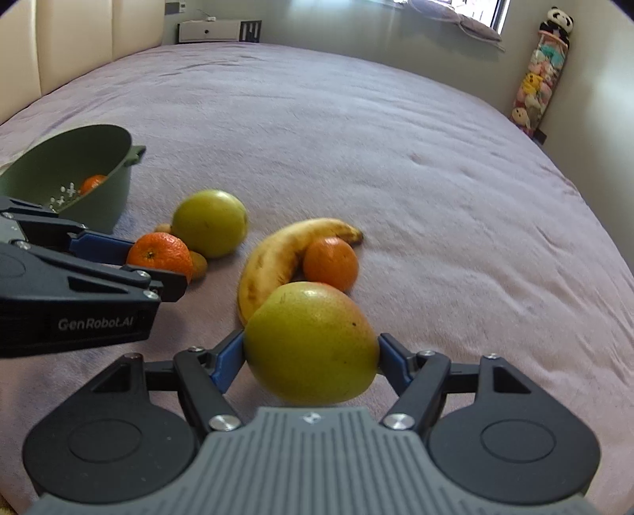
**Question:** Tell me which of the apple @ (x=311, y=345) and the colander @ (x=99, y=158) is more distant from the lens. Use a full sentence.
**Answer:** Comparing how far the apple @ (x=311, y=345) and the colander @ (x=99, y=158) are from the camera, the farther is the colander.

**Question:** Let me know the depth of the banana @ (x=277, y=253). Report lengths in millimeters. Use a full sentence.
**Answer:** From the lens, the banana @ (x=277, y=253) is about 243mm away.

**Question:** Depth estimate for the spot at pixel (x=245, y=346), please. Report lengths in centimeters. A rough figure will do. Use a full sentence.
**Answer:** The spot at pixel (x=245, y=346) lies at roughly 12cm from the camera.

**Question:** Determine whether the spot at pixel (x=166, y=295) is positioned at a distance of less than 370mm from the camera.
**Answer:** yes

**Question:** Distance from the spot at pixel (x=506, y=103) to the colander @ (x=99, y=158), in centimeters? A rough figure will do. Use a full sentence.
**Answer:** A straight line from the colander @ (x=99, y=158) to the spot at pixel (x=506, y=103) would be 266cm long.

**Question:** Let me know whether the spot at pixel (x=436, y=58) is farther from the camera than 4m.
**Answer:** no

